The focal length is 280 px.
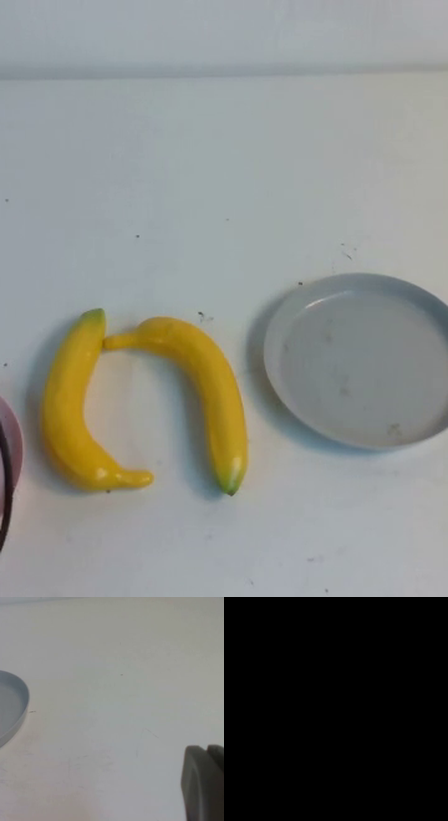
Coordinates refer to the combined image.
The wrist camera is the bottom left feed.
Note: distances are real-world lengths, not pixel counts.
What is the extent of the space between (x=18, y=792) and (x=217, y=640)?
433 mm

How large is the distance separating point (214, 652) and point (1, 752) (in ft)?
1.225

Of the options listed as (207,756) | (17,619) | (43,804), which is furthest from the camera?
(17,619)

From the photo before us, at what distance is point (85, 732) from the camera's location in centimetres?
33.6

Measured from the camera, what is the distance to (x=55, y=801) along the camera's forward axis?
0.261 meters

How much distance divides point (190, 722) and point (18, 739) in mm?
206

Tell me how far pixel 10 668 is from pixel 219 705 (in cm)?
32.5

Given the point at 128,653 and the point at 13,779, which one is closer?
the point at 13,779

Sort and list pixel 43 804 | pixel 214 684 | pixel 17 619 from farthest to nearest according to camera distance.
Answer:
pixel 17 619
pixel 214 684
pixel 43 804

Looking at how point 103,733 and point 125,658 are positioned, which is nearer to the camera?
point 103,733

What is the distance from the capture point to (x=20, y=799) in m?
0.263

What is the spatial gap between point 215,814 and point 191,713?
0.995ft

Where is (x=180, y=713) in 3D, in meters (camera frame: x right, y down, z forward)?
(0.086, 0.006, 0.362)

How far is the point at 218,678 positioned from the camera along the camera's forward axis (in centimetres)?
42.5

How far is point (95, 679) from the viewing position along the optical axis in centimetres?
43.3

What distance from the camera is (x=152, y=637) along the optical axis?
549 millimetres

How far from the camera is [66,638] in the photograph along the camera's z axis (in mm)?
558

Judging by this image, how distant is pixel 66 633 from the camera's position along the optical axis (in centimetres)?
58.0

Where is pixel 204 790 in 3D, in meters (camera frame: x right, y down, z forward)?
(0.027, 0.024, 0.084)

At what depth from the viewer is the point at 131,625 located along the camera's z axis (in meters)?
0.601

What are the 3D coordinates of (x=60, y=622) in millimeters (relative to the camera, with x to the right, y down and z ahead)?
(-114, -192, 630)

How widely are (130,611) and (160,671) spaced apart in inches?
11.20

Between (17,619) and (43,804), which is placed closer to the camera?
(43,804)
